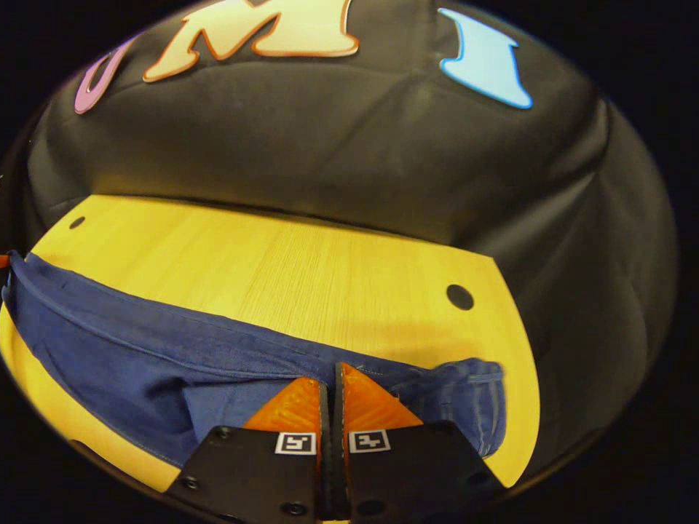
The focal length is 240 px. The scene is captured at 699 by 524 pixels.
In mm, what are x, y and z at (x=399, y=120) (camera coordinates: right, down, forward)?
(75, -227, 266)

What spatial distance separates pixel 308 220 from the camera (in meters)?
0.41

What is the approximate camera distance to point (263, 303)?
260mm

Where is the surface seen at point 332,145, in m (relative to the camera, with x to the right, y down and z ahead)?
(-0.022, -0.192, 0.300)

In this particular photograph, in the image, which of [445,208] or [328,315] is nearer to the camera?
[328,315]

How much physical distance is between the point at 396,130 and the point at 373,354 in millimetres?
335

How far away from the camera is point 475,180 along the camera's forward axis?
339 mm

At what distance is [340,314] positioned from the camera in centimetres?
27.1

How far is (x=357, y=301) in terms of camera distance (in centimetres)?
29.2

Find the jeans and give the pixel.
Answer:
[141,356]

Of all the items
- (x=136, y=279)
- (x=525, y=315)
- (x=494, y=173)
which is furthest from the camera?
(x=525, y=315)

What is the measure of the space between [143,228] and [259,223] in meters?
0.24

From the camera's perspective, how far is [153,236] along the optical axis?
0.30 metres

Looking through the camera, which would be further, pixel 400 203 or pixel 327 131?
pixel 400 203

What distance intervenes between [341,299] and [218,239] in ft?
0.73

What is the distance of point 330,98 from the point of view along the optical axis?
0.790ft

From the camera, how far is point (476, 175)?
32.9 centimetres

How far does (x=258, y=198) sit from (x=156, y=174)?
241 millimetres
